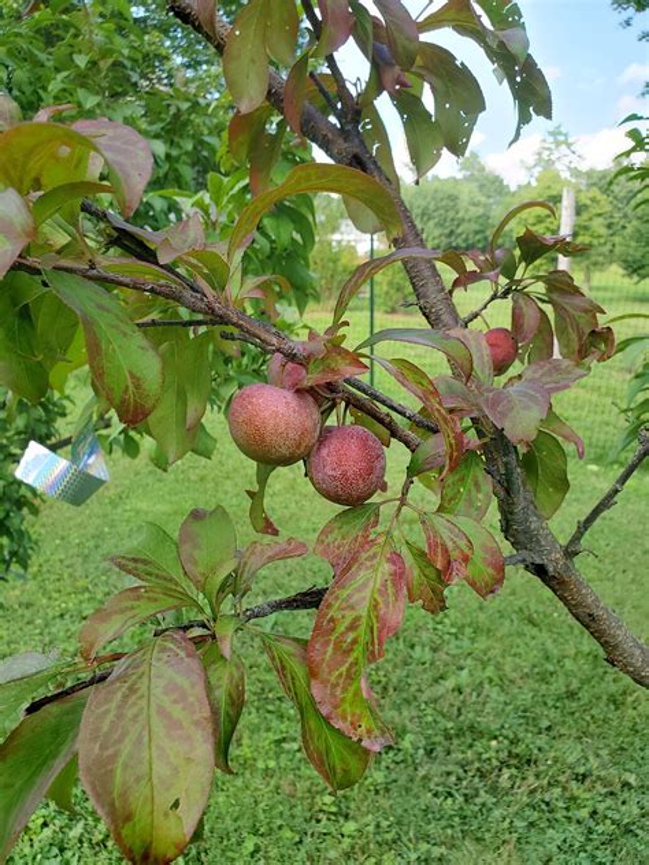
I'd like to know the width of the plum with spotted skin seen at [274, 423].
About 3.9 centimetres
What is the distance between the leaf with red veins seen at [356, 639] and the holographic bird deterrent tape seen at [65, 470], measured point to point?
About 77.4 centimetres
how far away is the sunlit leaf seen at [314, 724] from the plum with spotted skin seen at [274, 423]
About 12.9 centimetres
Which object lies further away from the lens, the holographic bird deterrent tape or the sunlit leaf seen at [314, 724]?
The holographic bird deterrent tape
